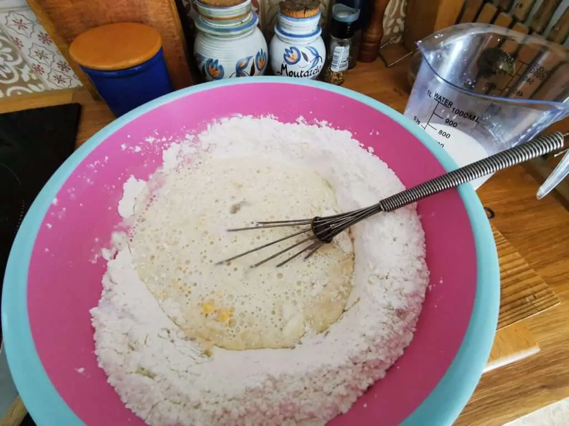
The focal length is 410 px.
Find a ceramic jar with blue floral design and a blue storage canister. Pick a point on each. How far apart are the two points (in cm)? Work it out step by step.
Ceramic jar with blue floral design: at (230, 46), depth ~ 51.6 cm
Blue storage canister: at (123, 64), depth ~ 45.9 cm
Gap in the image plane ~ 12.1 cm
Depth gap = 51.6 - 45.9 = 5.7 cm
Total distance = sqrt(gap in the image plane**2 + depth gap**2) = sqrt(12.1**2 + 5.7**2) = 13.4 cm
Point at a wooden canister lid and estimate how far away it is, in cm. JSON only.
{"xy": [115, 46], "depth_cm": 47.0}
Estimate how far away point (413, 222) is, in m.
0.45
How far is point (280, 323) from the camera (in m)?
0.46
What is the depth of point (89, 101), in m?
0.61
